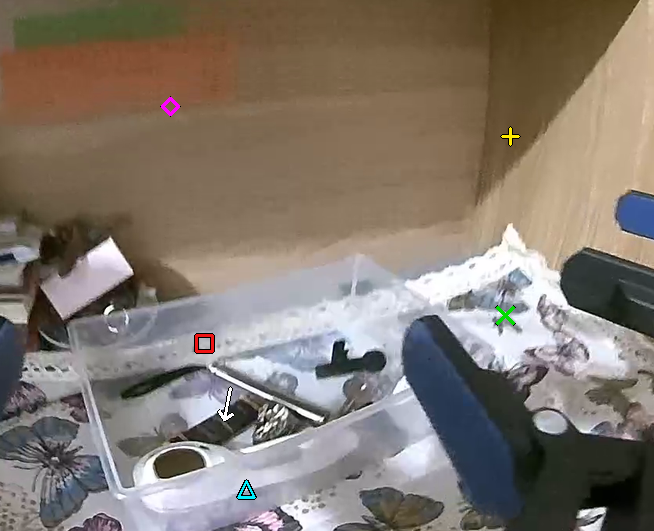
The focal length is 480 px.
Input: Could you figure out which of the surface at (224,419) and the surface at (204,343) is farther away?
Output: the surface at (204,343)
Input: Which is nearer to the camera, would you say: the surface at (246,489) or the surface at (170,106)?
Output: the surface at (246,489)
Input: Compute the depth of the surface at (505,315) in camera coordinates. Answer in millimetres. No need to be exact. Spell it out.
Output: four hundred eighty-six millimetres
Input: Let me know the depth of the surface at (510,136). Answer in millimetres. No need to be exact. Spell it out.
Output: five hundred eighteen millimetres
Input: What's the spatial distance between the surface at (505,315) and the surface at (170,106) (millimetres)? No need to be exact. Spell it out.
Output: three hundred ninety-two millimetres
